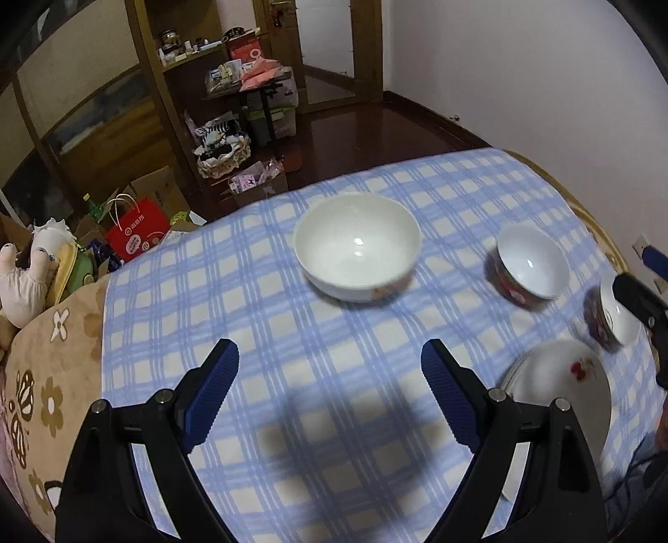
**Question:** Has the red bag @ (x=136, y=230) got more than 59 inches of space between it and the camera?
**Answer:** no

**Question:** What depth would a depth sensor at the camera report for the blue checked cloth @ (x=292, y=334)?
**Answer:** about 10.4 inches

**Question:** Tell me the depth offset from the point at (x=269, y=402) to the large white bowl @ (x=357, y=251).
**Answer:** about 3.3 inches

**Question:** What's the depth of the point at (x=536, y=316) in this frame?
**Answer:** about 8.9 inches

**Question:** how far apart the large white bowl @ (x=357, y=251) and the red bag @ (x=136, y=230)
**Answer:** about 32.3 inches

**Question:** Compared with the point at (x=517, y=155), is the point at (x=278, y=180) farther from the camera?
**Answer:** yes

**Question:** Estimate the distance that separates the point at (x=517, y=155) and the blue checked cloth @ (x=292, y=334).
**Answer:** about 26.1 inches

